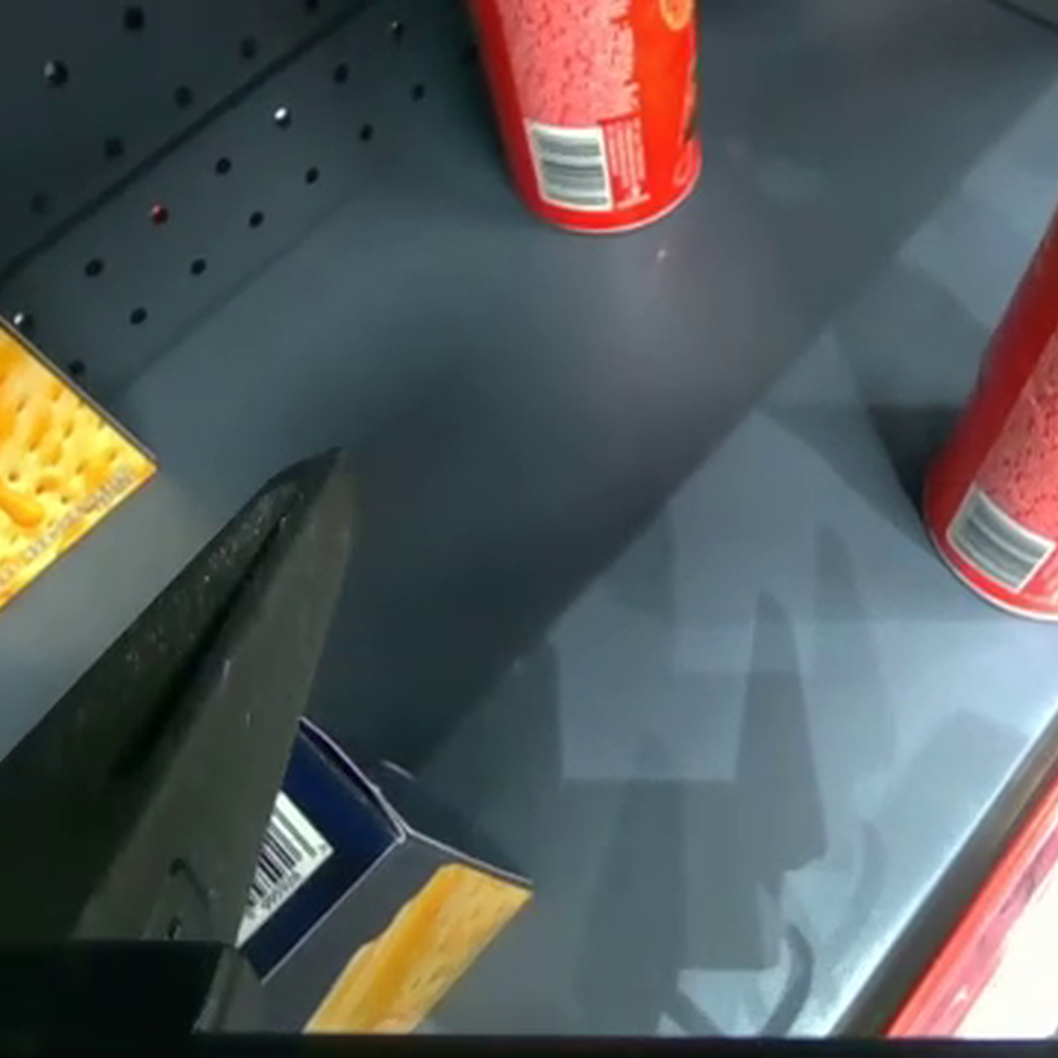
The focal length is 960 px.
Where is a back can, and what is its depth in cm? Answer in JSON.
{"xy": [592, 107], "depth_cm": 26.8}
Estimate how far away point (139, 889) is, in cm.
7.2
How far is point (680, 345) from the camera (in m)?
0.305
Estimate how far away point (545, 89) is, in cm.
26.3
